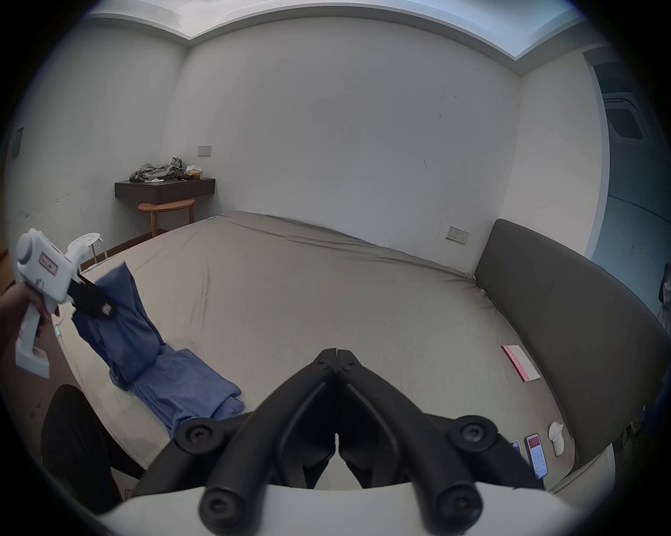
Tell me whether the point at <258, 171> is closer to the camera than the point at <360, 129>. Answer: no
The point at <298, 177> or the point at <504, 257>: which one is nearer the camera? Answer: the point at <504, 257>
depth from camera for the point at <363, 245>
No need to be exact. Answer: 1.3m
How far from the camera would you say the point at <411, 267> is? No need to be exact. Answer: 1.2m
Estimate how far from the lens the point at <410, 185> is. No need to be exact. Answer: 1.2m
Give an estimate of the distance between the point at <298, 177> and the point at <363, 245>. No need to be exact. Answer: 0.7m
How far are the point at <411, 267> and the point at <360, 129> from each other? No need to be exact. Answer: 1.0m
